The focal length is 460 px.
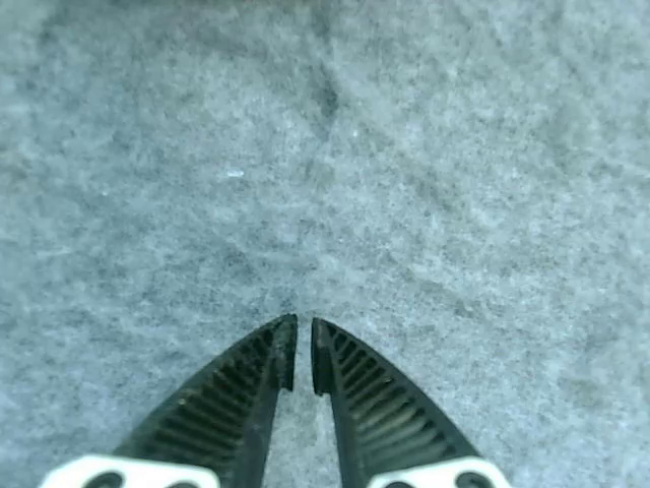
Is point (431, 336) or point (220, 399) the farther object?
point (431, 336)

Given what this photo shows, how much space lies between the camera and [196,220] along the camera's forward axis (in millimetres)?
132

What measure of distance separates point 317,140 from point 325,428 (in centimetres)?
8.3

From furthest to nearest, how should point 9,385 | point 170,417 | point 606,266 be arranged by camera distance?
point 606,266, point 9,385, point 170,417

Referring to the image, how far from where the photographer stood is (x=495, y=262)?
0.456ft

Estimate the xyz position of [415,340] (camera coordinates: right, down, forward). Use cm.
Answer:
(2.3, 2.8, 13.4)

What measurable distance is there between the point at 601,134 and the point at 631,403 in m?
0.084

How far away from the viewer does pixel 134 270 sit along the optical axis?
0.129 m

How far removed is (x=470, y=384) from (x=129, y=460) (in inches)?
3.74

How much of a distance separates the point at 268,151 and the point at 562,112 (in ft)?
0.306

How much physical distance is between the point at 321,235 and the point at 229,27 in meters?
0.069

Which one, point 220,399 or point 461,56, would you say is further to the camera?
point 461,56

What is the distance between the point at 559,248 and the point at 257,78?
0.106 m

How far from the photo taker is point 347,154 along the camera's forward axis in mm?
138

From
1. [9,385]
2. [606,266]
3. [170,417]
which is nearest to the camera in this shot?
[170,417]

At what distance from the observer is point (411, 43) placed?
144 millimetres

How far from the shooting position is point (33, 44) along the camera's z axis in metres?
0.133

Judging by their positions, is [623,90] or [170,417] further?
[623,90]

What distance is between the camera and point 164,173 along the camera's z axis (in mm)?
133

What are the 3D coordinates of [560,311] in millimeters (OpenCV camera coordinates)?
(68, 20, 140)

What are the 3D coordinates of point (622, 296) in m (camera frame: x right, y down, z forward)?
(0.088, 0.016, 0.142)

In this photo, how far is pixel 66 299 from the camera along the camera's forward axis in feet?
0.414

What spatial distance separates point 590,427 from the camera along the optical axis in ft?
0.450
